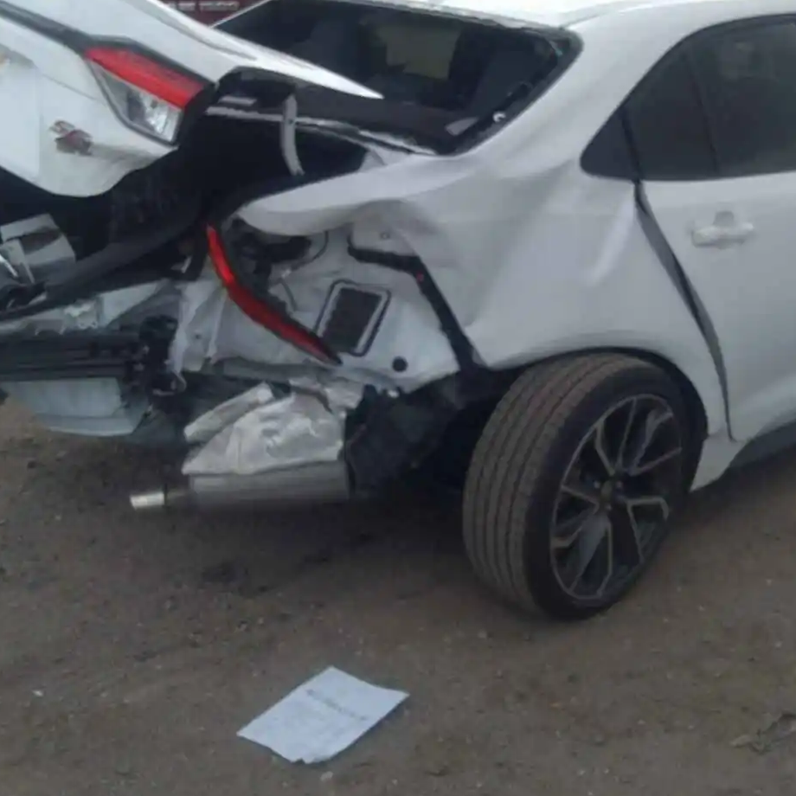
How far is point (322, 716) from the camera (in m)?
3.168
